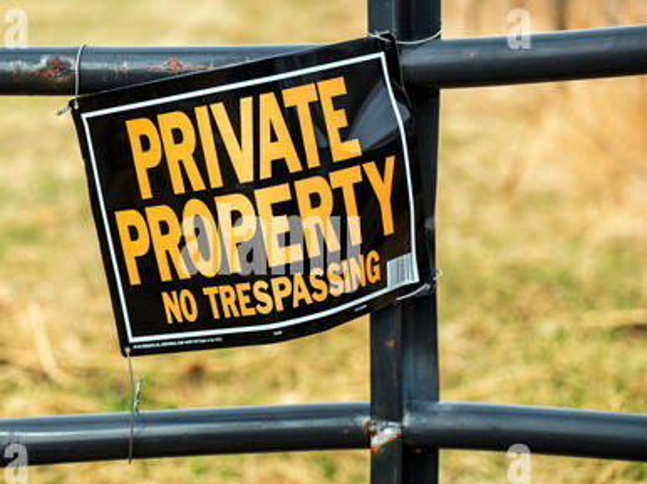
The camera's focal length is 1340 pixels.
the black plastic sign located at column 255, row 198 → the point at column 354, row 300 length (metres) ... 0.2
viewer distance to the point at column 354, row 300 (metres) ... 2.0
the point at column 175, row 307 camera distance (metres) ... 2.0
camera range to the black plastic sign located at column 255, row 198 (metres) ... 1.9
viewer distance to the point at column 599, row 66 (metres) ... 1.8
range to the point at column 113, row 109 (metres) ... 1.9
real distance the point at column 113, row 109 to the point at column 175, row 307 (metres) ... 0.3
